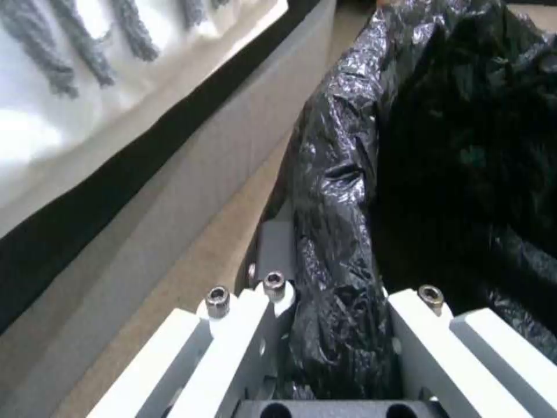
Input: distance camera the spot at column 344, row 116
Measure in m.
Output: About 0.117 m from the camera.
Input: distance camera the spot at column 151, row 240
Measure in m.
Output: About 0.453 m from the camera.
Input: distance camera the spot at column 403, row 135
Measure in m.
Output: About 0.176 m from the camera.
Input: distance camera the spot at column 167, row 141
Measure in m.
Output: About 0.394 m from the camera.
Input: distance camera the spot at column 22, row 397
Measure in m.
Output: About 0.337 m from the camera.
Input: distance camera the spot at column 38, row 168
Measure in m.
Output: About 0.210 m from the camera.
